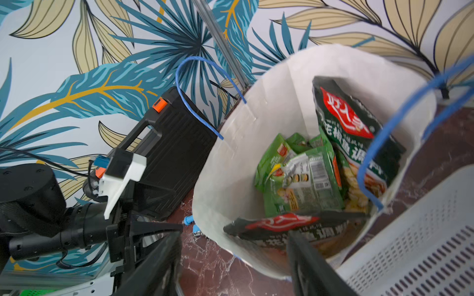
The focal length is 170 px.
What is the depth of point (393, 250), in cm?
25.2
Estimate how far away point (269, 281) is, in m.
0.369
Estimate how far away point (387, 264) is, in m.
0.267
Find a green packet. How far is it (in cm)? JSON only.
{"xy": [302, 187], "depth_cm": 34.1}
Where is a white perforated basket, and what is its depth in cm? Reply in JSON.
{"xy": [417, 259], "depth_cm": 27.5}
